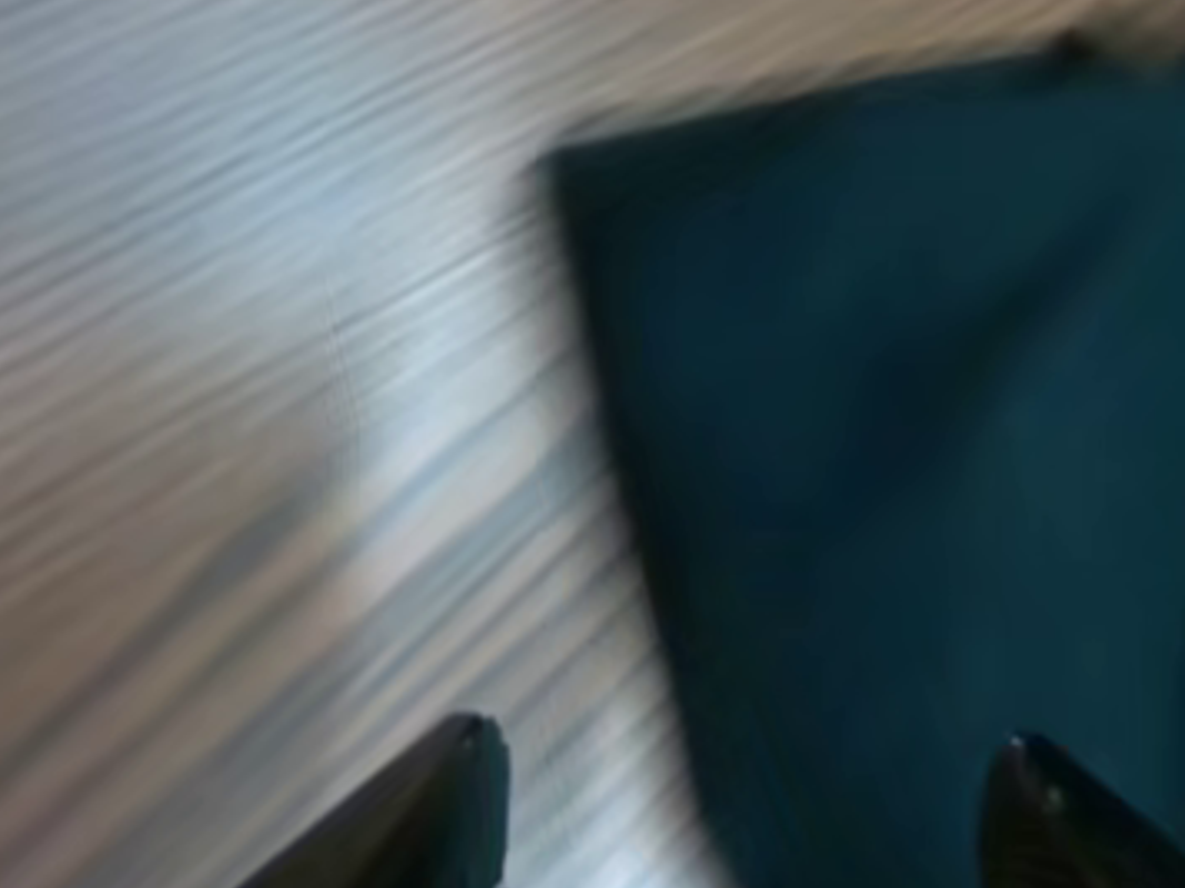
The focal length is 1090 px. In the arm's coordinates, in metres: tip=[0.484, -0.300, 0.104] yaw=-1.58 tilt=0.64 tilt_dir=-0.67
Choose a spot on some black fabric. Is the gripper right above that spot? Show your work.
Black fabric: at (996, 297)
Going straight down, the gripper lands at: (495, 594)
Error right in the picture ≈ 0.097 m
Error up in the picture ≈ 0.058 m
Picture right, in the arm's axes = (cos(yaw), sin(yaw)) = (cos(-1.58), sin(-1.58)) = (-0.009, -1.000)
Picture up, in the arm's axes = (-sin(yaw), cos(yaw)) = (1.000, -0.009)
Move = error right × picture right + error up × picture up = 0.097 × (-0.009, -1.000) + 0.058 × (1.000, -0.009) = (0.057, -0.098) m
New position = tip + move = (0.484, -0.300) + (0.057, -0.098) = (0.541, -0.398) m
Length of the move = √(0.057² + (-0.098)²) = 0.113 m
Lined up (within 0.02 m)? 0.113 ≥ 0.02, so no
